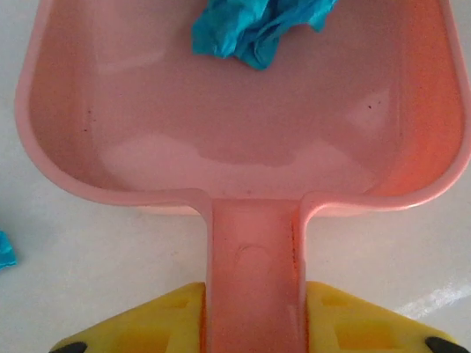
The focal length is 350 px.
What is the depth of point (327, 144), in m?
0.138
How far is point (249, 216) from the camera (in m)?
0.091
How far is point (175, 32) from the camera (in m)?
0.142
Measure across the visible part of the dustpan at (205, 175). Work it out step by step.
True size ≈ 11.7 cm
Opposite edges: (45, 175), (459, 175)
Apparent size = 459 − 45 = 414 px
